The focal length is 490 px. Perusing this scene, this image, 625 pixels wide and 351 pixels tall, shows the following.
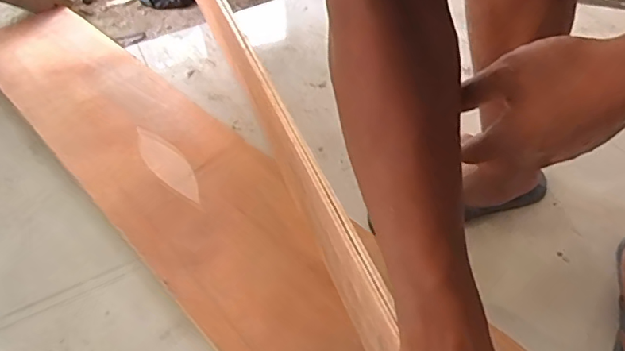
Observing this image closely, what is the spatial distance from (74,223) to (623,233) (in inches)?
31.37

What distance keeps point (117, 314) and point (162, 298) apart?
57 mm

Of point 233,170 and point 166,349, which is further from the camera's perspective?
point 233,170

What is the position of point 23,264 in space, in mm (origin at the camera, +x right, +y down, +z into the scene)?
(-421, 130, 736)

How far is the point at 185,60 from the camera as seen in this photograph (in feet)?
3.460

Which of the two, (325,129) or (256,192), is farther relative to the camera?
(325,129)

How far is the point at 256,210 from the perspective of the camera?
73.7 cm

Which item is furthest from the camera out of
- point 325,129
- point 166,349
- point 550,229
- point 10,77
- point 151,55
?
point 151,55

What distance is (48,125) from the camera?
875 mm

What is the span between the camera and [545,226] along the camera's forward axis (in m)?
0.679

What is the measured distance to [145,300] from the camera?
662 mm

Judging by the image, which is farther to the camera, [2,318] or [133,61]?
[133,61]

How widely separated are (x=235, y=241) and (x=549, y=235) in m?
0.432

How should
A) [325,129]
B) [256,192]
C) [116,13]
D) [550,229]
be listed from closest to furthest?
[550,229] → [256,192] → [325,129] → [116,13]

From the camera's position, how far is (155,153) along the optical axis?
846 millimetres

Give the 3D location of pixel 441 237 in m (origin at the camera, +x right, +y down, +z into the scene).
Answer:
(0.081, 0.039, 0.309)

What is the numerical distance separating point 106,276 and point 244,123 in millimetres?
346

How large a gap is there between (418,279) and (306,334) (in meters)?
0.313

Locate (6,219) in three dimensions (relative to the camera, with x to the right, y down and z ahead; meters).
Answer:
(-0.483, 0.069, 0.797)

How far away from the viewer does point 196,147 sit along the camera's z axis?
2.813 feet

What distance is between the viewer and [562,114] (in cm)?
29.9

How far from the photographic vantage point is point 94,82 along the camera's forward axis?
3.205 ft

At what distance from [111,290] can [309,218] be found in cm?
28.4
